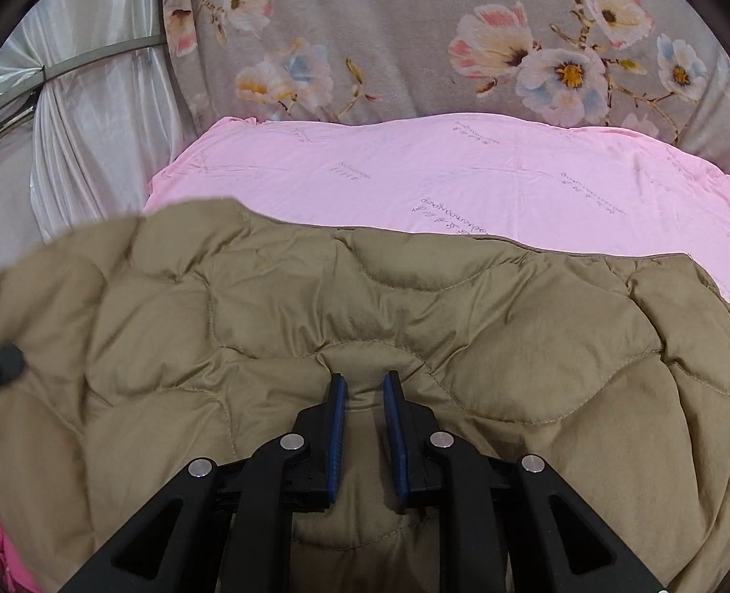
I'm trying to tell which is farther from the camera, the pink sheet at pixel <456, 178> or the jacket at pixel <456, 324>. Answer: The farther one is the pink sheet.
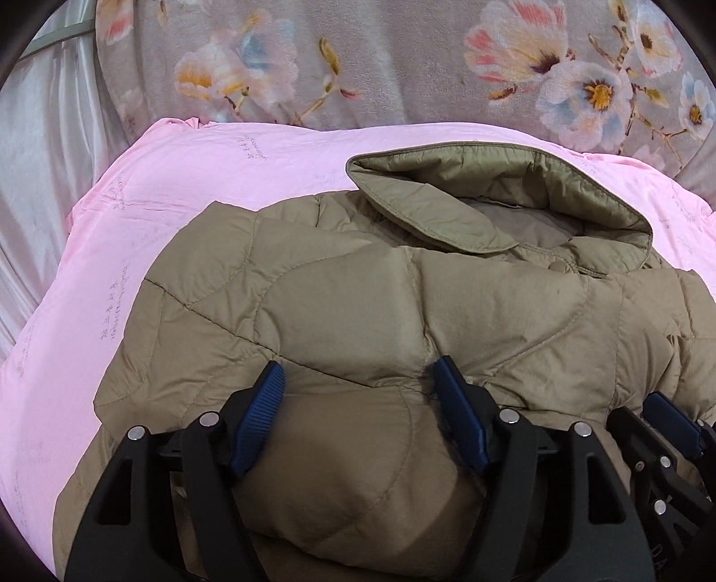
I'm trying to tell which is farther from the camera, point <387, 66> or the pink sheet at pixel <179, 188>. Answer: The farther one is point <387, 66>.
